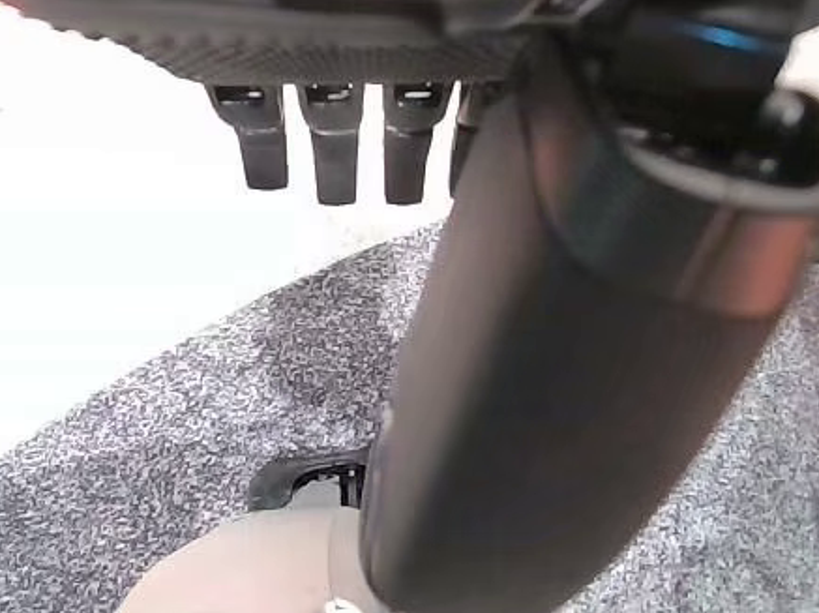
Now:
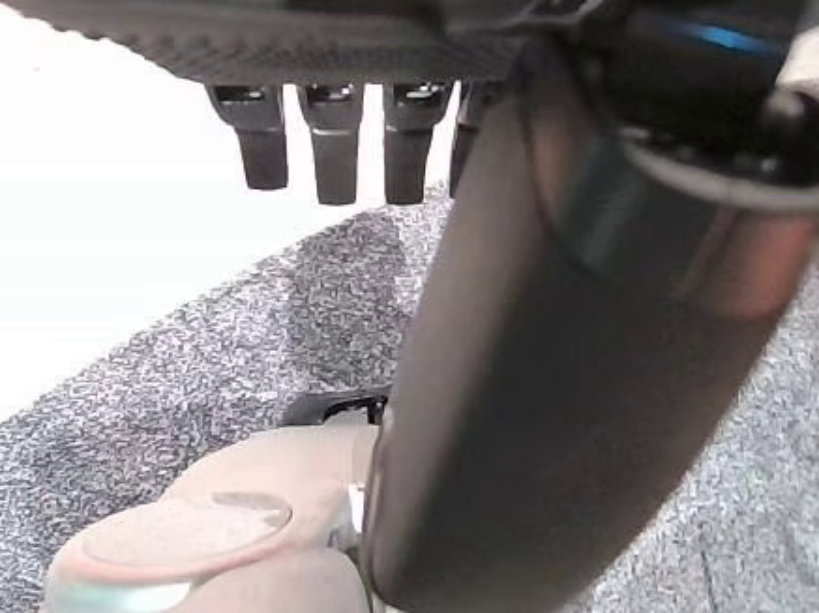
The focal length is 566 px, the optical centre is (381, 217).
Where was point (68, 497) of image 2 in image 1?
[17, 574]
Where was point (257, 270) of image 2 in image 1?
[227, 324]
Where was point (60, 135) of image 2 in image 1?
[20, 180]
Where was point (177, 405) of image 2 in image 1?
[137, 472]
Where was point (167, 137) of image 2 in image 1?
[134, 183]
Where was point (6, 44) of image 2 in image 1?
out of view
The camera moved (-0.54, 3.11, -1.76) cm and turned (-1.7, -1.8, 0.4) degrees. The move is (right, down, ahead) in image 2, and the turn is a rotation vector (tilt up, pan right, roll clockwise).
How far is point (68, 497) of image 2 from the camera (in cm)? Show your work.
Match in image 1: (17, 574)
Lens distortion: small
With the camera's turn undone = (17, 574) rotated by (1.7, 1.8, -0.4) degrees = (50, 547)
Parallax in y = 547 − 497 = 50 px
Pixels from centre = 547 − 217 = 330 px
Depth = (focal length × move down − pixels from centre × move ahead) / parallax = (566 × 3.11 − 330 × (-1.76)) / 50 = (1760.26 − (-580.8)) / 50 = 2341.06 / 50 = 46.8 cm
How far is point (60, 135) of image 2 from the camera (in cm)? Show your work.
Match in image 1: (20, 180)
Lens distortion: small
With the camera's turn undone = (20, 180) rotated by (1.7, 1.8, -0.4) degrees = (43, 166)
Parallax in y = 166 − 135 = 31 px
Pixels from centre = 166 − 217 = -51 px
Depth = (focal length × move down − pixels from centre × move ahead) / parallax = (566 × 3.11 − (-51) × (-1.76)) / 31 = (1760.26 − 89.76) / 31 = 1670.5 / 31 = 53.9 cm
